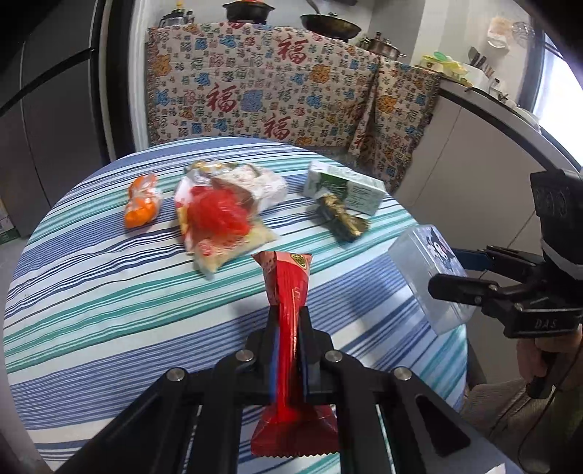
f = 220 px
Can you measure point <198, 271> to point <420, 112>? (in cm)
Answer:
93.3 cm.
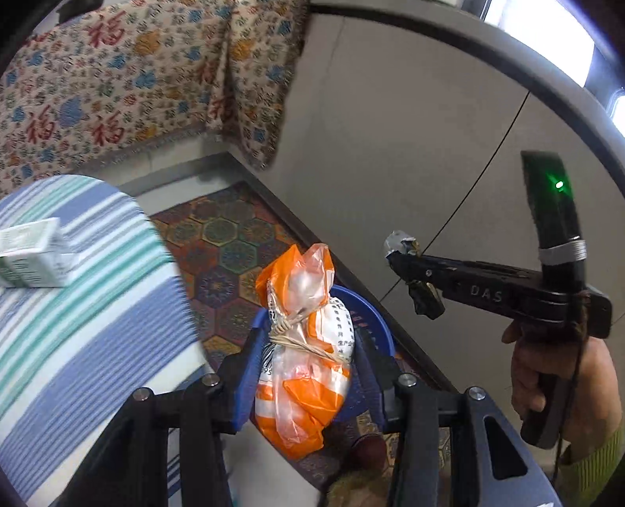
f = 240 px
Can you measure point <309, 260> to point <413, 389>? (in cm)
Answer:
8.2 cm.
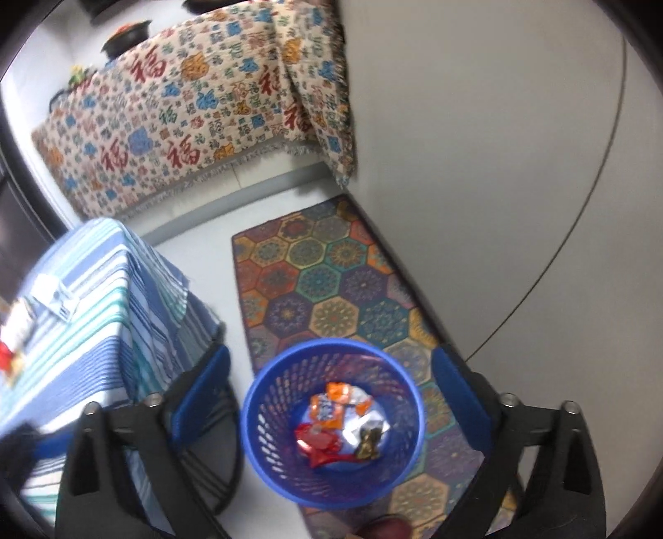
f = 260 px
Can you measure point <177, 150> to point <145, 205>? (in cm)
Answer:
26.6 cm.
